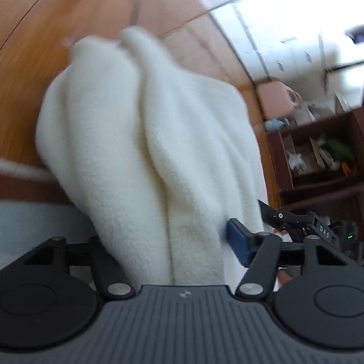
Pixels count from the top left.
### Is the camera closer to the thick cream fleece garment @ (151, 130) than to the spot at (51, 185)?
yes

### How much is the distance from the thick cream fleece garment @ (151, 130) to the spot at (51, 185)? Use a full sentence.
The direct distance between the thick cream fleece garment @ (151, 130) and the spot at (51, 185) works out to 0.107 m.

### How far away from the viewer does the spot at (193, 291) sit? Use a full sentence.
The distance from the camera to the spot at (193, 291) comes out to 0.062 m.

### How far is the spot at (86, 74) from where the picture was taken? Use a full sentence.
Along the camera's viewing axis, the spot at (86, 74) is 0.110 m out.

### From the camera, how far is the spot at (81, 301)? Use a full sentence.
The distance from the camera to the spot at (81, 301) comes out to 0.053 m.

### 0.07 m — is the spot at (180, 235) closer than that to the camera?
no

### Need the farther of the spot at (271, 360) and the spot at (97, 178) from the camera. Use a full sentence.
Of the spot at (271, 360) and the spot at (97, 178), the more remote from the camera is the spot at (97, 178).

